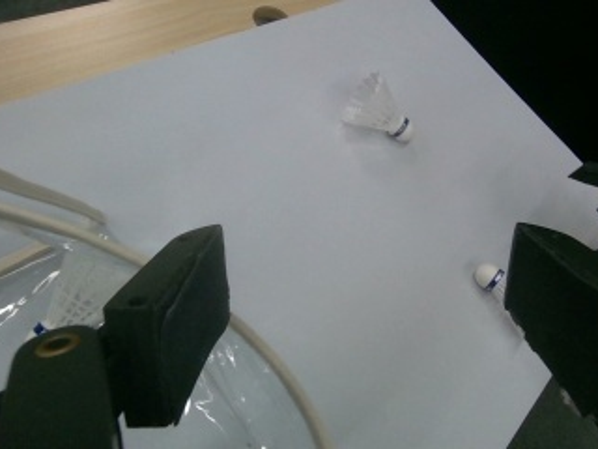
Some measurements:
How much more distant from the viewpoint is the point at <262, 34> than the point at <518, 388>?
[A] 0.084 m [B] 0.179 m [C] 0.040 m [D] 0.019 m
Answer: A
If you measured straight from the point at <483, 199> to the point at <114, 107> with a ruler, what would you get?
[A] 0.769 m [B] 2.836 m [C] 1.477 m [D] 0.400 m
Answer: D
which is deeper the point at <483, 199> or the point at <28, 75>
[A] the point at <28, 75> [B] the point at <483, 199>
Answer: B
